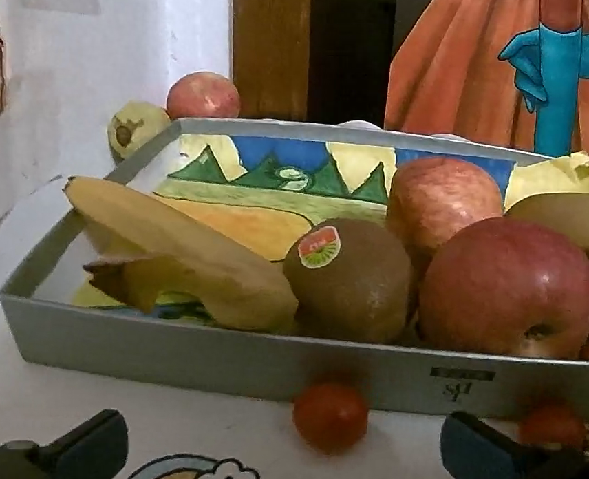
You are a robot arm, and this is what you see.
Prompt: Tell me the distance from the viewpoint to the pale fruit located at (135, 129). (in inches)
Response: In this image, the depth of the pale fruit located at (135, 129) is roughly 14.8 inches.

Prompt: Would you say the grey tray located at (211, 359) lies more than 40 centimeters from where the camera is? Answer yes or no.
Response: No

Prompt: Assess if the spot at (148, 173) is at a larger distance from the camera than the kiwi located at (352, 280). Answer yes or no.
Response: Yes

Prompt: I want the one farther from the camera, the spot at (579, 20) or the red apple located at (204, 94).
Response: Comparing the red apple located at (204, 94) and the spot at (579, 20), the more distant object is the spot at (579, 20).

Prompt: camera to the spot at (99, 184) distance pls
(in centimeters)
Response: The z-distance from the camera to the spot at (99, 184) is 24.3 centimeters.

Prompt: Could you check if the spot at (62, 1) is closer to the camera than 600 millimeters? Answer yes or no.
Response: Yes

